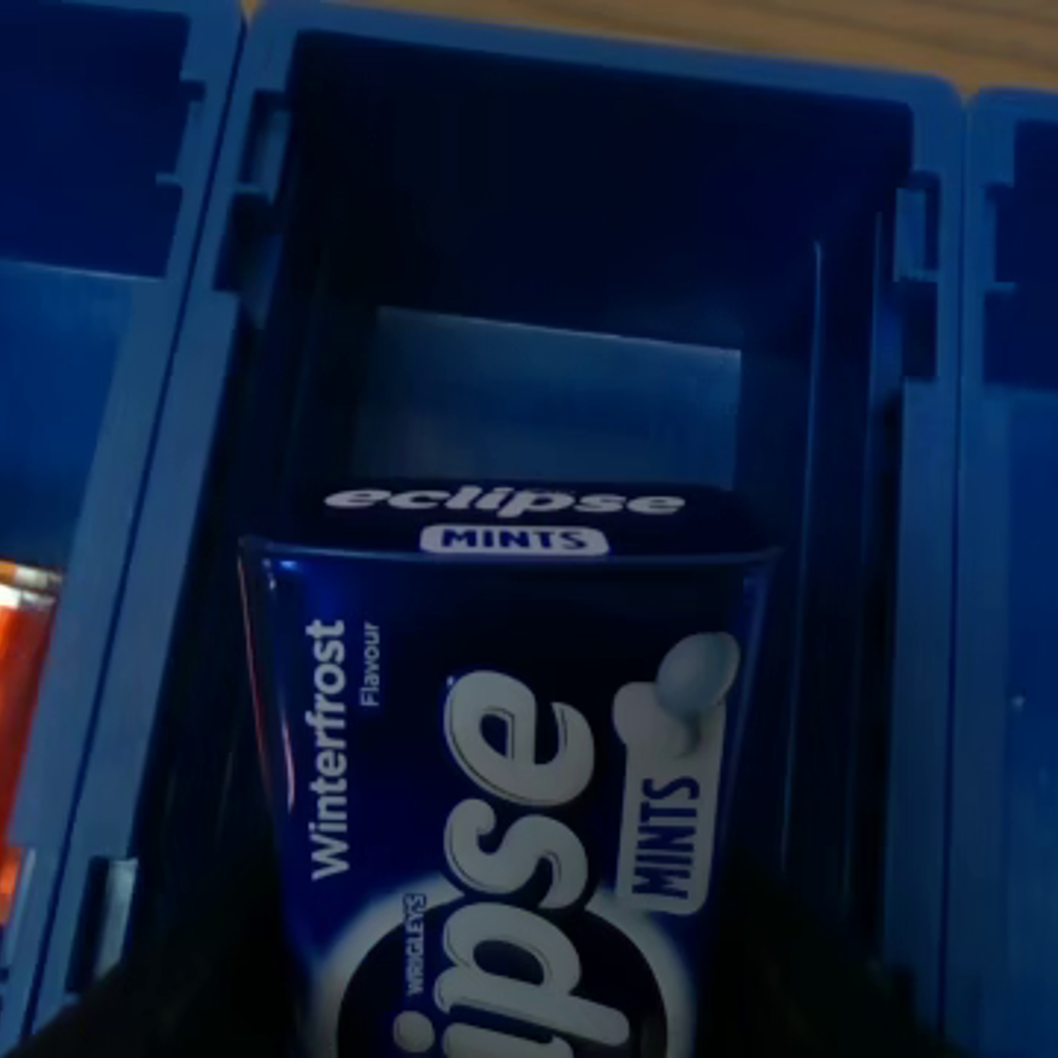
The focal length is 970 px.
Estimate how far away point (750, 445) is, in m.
0.19
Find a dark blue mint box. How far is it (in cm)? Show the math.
Position in the image: (509, 794)
Endpoints: (264, 770), (731, 767)
Size in the image = √((731 - 264)² + (770 - 767)²) = 467 px
Actual size ≈ 3.2 cm
Distance = focal length · actual size / size in the image = 970 · 3.2 / 467 = 6.6 cm
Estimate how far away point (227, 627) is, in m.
0.13
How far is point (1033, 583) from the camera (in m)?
0.20
